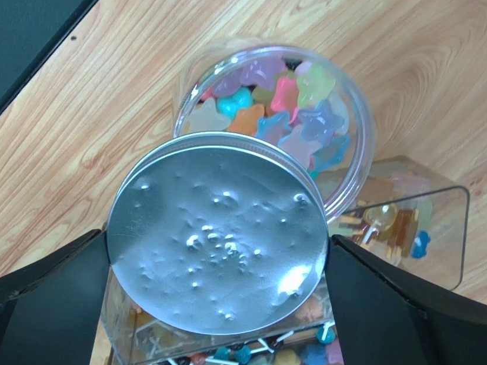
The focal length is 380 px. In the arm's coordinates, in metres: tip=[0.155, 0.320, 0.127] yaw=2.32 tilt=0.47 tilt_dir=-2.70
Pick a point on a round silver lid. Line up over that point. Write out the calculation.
Round silver lid: pixel (217, 233)
Going straight down, the gripper lands at: (217, 242)
Gap right in the image: about -0.002 m
Gap up in the image: about 0.013 m
Image right, in the arm's axes = (cos(yaw), sin(yaw)) = (cos(2.32), sin(2.32)) = (-0.681, 0.732)
Image up, in the arm's axes = (-sin(yaw), cos(yaw)) = (-0.732, -0.681)
Move = gap right * image right + gap up * image up = -0.002 * (-0.681, 0.732) + 0.013 * (-0.732, -0.681) = (-0.008, -0.010) m
New position = tip + move = (0.155, 0.320) + (-0.008, -0.010) = (0.147, 0.310) m
Distance to move = sqrt((-0.008)^2 + (-0.010)^2) = 0.013 m
Lined up before the move (within 0.02 m)? 0.013 < 0.02, so yes
